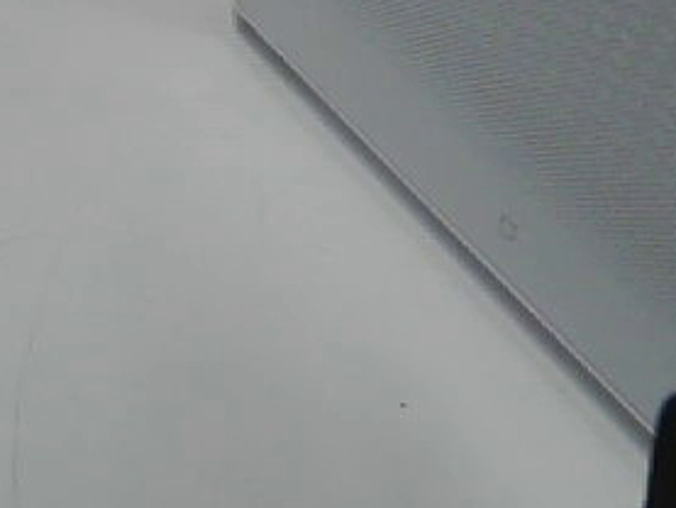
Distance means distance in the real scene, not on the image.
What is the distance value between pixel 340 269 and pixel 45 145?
0.139 meters

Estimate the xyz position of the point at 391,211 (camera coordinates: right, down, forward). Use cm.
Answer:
(2.2, -1.8, 50.2)

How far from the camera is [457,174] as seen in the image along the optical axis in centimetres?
47.5

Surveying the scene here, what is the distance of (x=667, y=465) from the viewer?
12.3cm

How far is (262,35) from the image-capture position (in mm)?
555

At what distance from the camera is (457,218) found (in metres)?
0.487

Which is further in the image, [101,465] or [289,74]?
[289,74]

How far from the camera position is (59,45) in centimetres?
54.8

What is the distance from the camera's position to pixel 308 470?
1.371 ft

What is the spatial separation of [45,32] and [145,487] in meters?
0.245

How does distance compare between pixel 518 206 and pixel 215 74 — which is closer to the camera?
pixel 518 206

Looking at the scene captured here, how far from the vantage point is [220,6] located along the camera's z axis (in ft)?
1.898

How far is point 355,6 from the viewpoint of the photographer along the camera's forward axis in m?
0.485

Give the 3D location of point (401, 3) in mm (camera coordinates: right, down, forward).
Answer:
(23, -94, 459)

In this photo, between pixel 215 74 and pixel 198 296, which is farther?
pixel 215 74

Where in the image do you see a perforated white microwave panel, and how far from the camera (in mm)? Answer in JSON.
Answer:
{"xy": [625, 37], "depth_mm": 375}

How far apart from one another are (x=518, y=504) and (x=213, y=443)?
0.105m

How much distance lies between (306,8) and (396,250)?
113 mm
